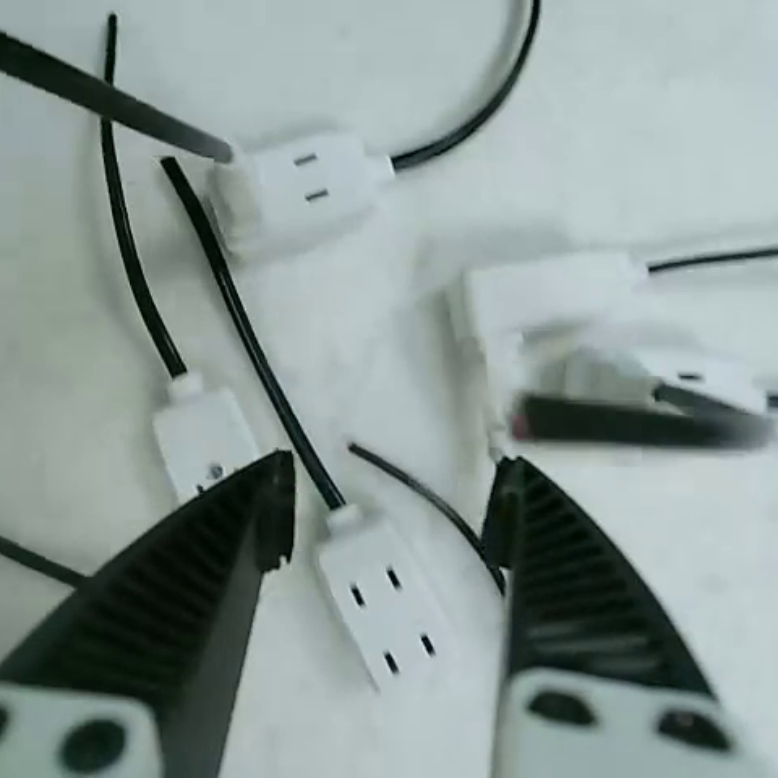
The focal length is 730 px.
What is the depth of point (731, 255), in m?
0.236
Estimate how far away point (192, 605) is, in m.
0.097
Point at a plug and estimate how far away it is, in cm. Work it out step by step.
Location: (383, 598)
Endpoints: (338, 511), (421, 676)
Apparent size = √((421 - 338)² + (676 - 511)²) = 185 px
Actual size ≈ 6.0 cm
Depth = focal length · actual size / apparent size = 730 · 6.0 / 185 = 23.7 cm
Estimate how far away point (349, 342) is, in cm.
24.4
